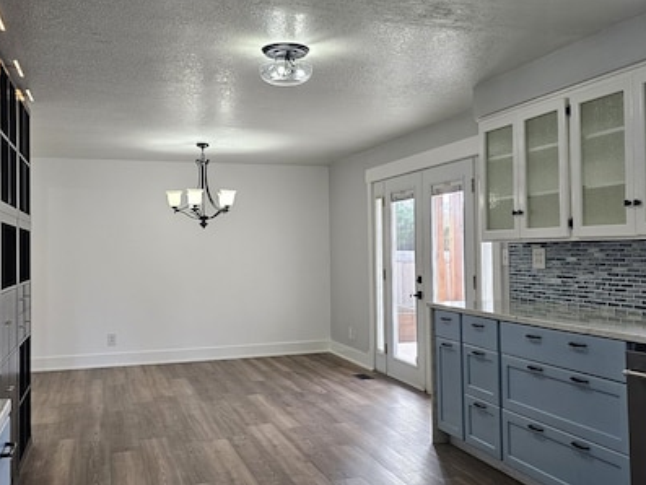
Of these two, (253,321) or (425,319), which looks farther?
(253,321)

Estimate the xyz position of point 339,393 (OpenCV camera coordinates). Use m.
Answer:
(0.14, 1.26, 5.68)

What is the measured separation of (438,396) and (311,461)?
85cm

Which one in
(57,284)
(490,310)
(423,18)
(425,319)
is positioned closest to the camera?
(423,18)

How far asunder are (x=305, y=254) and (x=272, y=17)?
5.02m

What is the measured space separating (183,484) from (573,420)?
1.98m

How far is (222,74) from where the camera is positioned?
3.82 metres

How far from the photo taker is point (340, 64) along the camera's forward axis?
3.65 metres

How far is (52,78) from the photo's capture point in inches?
153

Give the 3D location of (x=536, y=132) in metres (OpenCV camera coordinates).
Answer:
(1.14, -0.59, 3.60)

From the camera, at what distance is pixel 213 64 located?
11.9 feet

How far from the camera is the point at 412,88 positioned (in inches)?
167

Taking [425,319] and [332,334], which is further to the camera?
[332,334]

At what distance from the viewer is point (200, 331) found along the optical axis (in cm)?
746

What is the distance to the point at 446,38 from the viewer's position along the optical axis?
128 inches

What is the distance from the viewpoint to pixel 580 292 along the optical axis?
3736 mm

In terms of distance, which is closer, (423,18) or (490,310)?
(423,18)

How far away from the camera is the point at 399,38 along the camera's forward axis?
10.6ft

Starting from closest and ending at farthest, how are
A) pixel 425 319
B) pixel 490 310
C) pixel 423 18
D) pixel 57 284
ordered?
1. pixel 423 18
2. pixel 490 310
3. pixel 425 319
4. pixel 57 284

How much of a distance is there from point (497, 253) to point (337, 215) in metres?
3.26

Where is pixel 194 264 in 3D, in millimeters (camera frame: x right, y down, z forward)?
(-1397, 238, 7411)

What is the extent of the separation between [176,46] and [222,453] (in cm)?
235

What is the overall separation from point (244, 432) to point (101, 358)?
10.2ft
